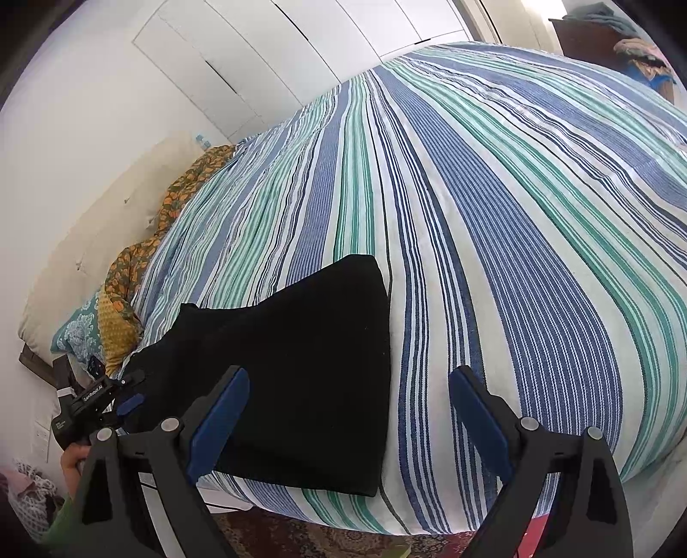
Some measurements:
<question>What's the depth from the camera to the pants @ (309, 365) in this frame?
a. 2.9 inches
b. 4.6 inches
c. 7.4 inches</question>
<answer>c</answer>
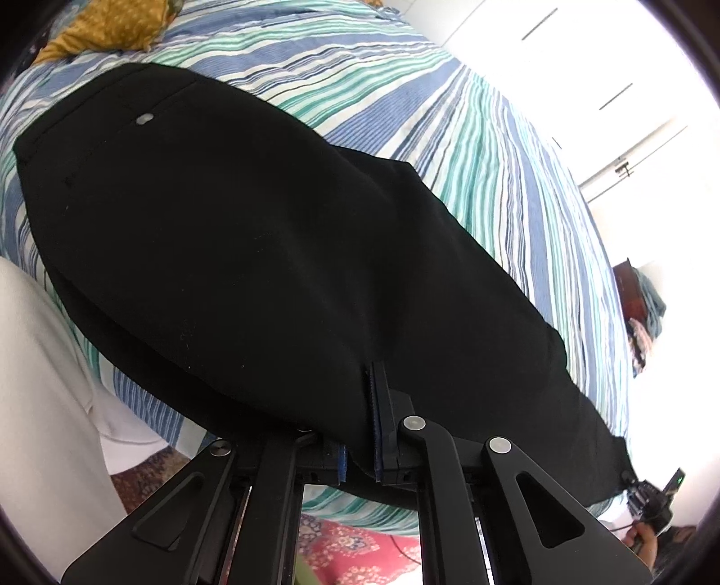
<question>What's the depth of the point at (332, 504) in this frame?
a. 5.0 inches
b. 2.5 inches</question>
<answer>a</answer>
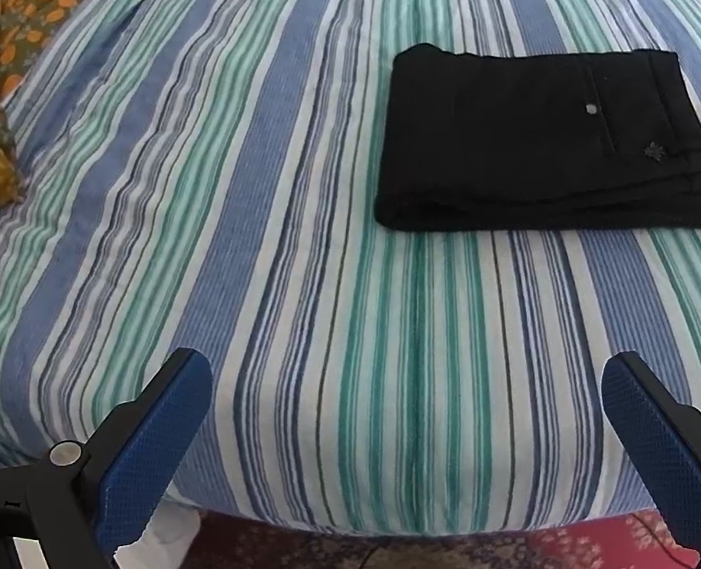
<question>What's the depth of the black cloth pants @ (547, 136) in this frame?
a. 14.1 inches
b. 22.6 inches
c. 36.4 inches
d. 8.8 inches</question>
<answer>a</answer>
